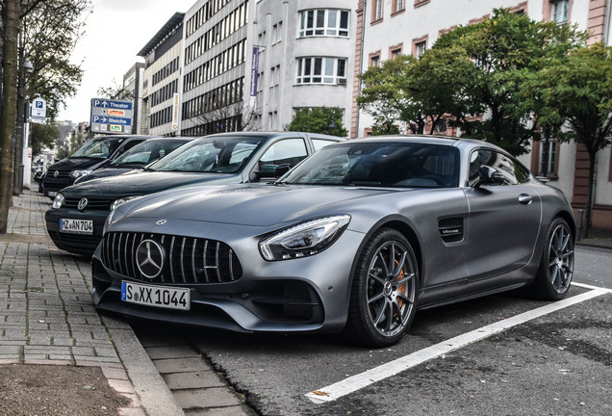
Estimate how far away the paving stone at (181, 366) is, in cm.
460.5
